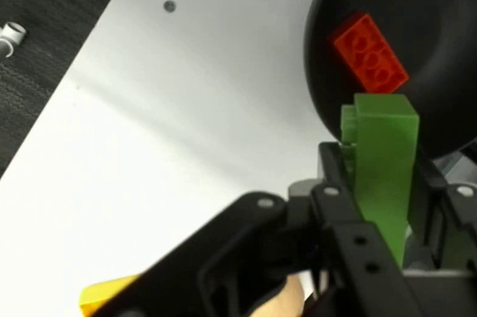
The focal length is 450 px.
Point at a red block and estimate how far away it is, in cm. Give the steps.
Position in the image: (370, 53)
Edge pixels: (350, 69), (388, 44)
Size in the image = √((388 - 350)² + (69 - 44)²) = 45 px
Physical size ≈ 3.3 cm
Distance = focal length · physical size / size in the image = 450 · 3.3 / 45 = 33.0 cm
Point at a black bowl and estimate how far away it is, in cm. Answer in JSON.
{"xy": [463, 7], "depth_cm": 34.1}
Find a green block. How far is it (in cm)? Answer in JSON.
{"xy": [387, 137], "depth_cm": 16.0}
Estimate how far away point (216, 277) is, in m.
0.10
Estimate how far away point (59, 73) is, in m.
1.02
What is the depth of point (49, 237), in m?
0.37
